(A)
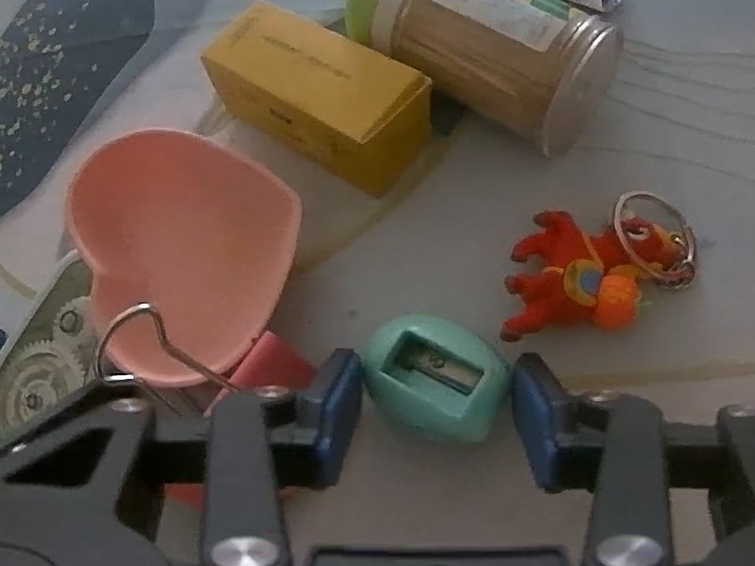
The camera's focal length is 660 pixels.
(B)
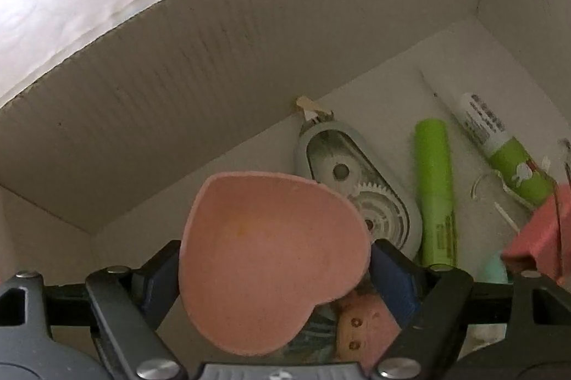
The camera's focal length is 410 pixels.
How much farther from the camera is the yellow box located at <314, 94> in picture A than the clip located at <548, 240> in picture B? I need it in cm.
4.8 centimetres.

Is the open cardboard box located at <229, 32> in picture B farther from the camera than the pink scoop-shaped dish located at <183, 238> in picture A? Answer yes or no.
No.

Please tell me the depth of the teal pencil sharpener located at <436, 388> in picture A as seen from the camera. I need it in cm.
About 13.9 centimetres.

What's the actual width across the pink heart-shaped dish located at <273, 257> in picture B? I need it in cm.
About 6.1 centimetres.

